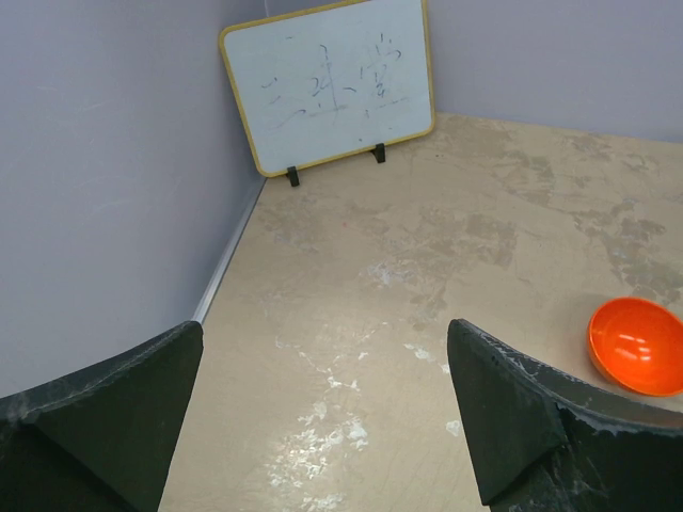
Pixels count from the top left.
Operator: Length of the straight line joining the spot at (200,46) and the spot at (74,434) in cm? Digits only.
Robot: 54.5
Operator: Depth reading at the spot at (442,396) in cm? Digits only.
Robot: 48.9
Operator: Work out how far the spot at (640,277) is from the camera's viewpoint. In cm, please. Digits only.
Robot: 55.3
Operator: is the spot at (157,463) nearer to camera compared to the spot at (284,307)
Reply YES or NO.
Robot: YES.
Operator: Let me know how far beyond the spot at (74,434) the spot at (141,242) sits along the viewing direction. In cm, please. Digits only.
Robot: 39.5
